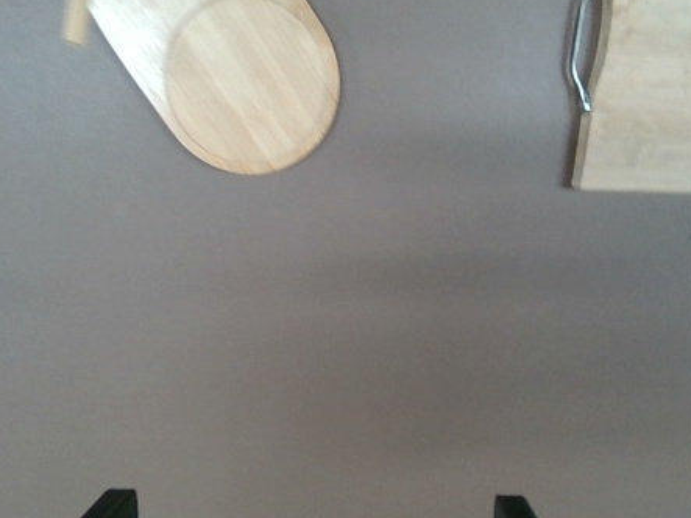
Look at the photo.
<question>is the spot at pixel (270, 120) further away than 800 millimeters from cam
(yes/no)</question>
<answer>No.</answer>
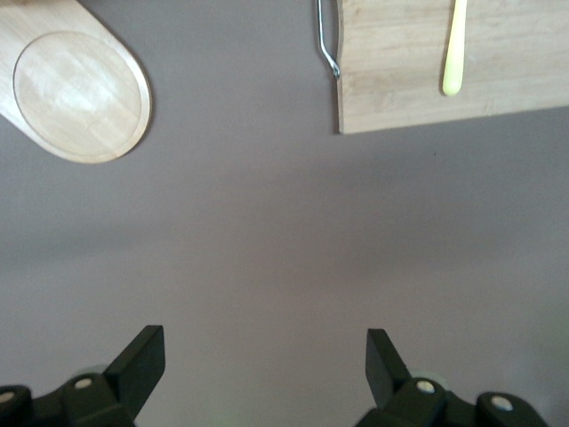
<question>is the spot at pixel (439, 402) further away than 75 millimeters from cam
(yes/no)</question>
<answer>Yes.</answer>
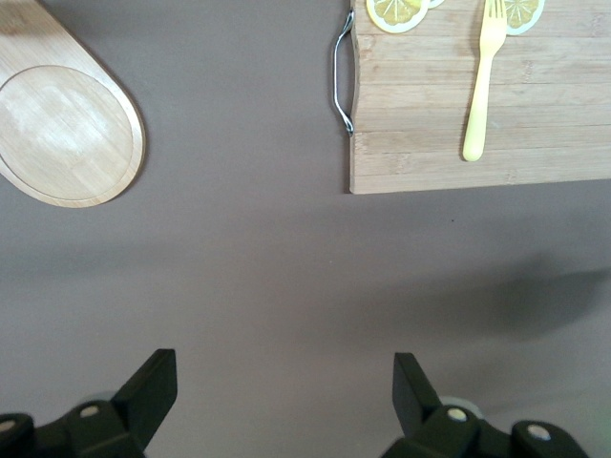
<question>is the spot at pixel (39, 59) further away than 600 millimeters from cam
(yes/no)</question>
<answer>No.</answer>
